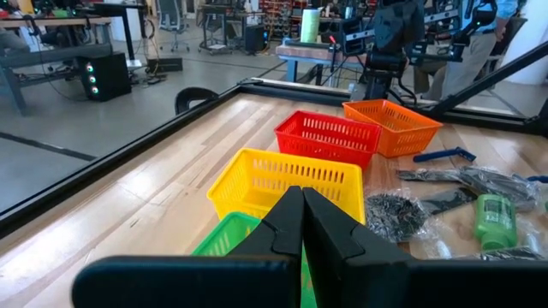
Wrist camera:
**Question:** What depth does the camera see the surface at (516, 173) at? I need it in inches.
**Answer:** Maybe 18.2 in.

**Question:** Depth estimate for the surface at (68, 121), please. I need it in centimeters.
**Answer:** I'd say 264.5 cm.

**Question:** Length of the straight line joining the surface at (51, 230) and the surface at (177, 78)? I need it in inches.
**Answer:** approx 167.8 in

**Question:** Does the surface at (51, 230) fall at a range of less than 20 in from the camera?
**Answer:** Yes.

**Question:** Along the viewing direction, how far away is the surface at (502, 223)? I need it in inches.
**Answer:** It's 11.9 in away.

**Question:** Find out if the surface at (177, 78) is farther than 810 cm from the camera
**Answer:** No.

